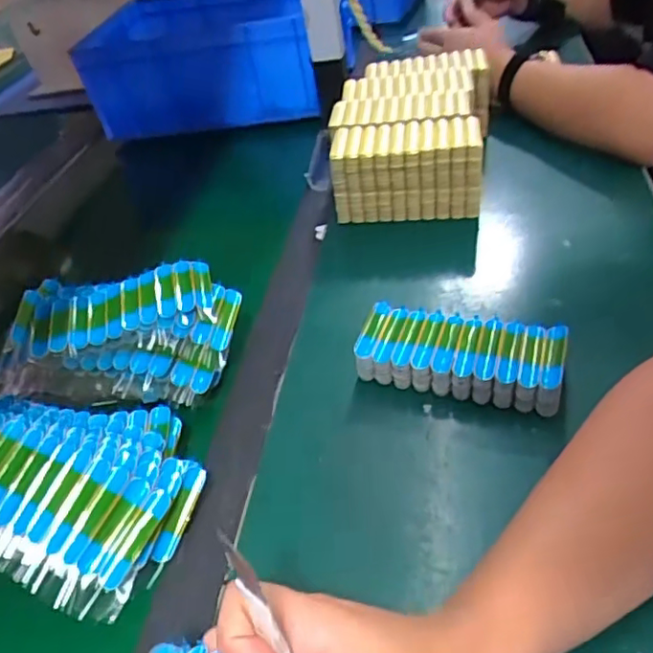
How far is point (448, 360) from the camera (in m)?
0.45
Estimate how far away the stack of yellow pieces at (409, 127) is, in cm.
73.5
